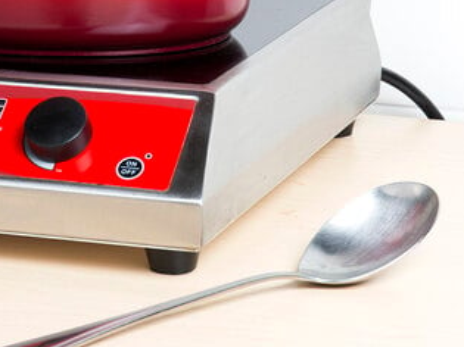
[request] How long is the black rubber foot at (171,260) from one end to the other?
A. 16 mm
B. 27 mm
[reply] B.
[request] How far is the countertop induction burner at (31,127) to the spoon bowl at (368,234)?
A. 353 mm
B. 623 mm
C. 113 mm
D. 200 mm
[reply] D.
